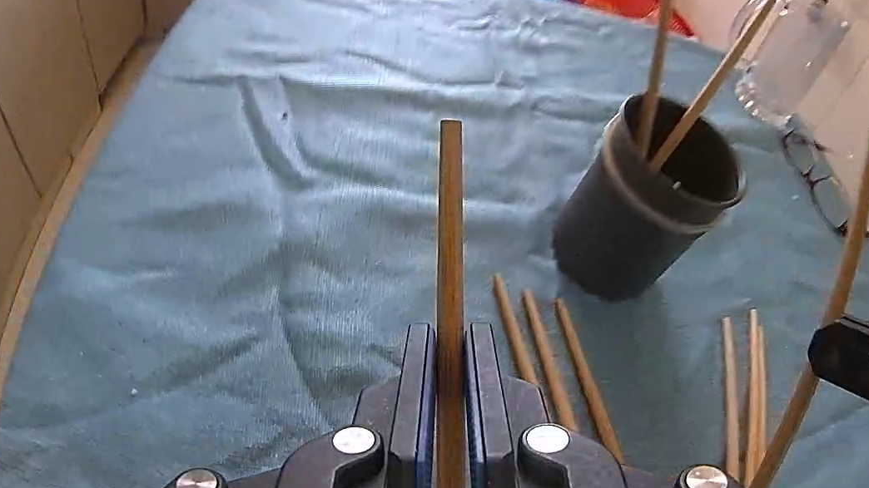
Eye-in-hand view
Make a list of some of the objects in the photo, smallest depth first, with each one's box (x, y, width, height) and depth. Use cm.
- dark gray cup: [553, 96, 192, 205]; 25.3 cm
- eyeglasses: [781, 129, 70, 107]; 47.3 cm

